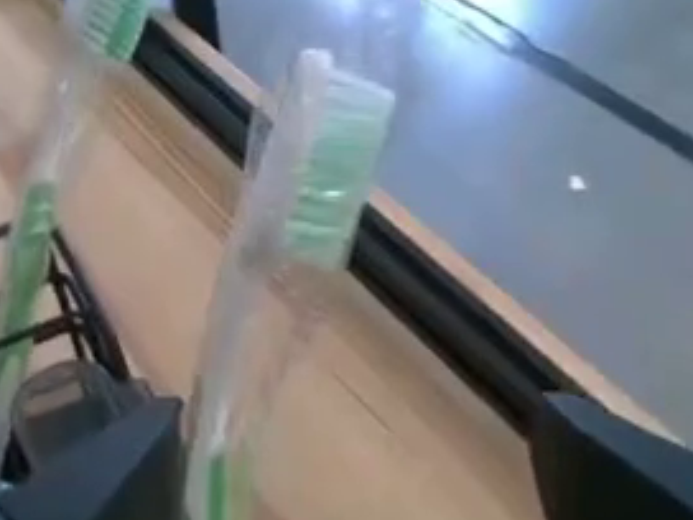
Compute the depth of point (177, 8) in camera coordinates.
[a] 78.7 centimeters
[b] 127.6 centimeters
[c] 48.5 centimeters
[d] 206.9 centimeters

c

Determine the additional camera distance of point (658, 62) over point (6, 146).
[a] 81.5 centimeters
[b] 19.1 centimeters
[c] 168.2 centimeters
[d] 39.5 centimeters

c

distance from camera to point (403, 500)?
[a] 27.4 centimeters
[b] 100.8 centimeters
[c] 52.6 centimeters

a

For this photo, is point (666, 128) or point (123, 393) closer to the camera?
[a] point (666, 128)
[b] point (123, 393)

b

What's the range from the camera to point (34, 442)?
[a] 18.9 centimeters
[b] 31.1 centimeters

a

